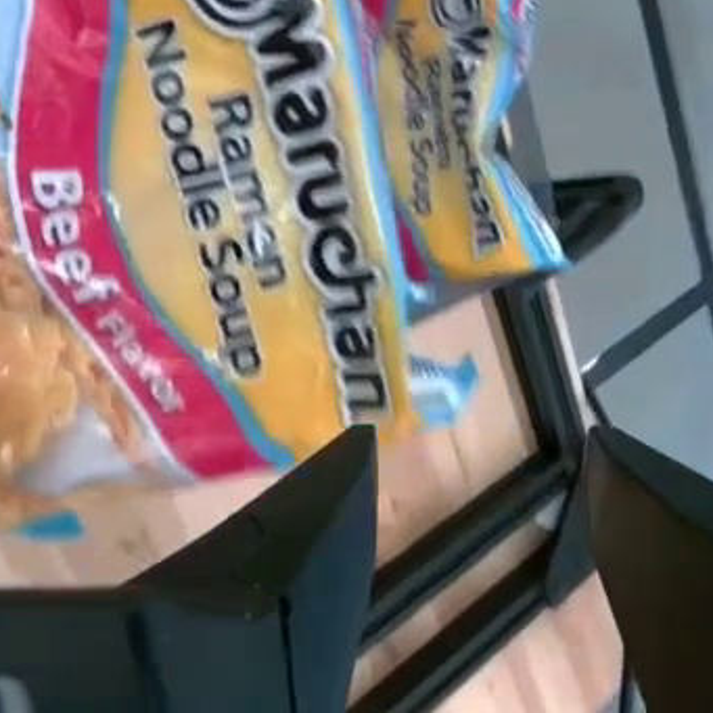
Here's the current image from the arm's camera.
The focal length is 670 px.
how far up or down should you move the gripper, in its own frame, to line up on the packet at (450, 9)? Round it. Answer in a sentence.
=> It's 3 in up in the gripper's frame.
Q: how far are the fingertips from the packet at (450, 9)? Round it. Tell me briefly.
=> Estimated at 7 in.
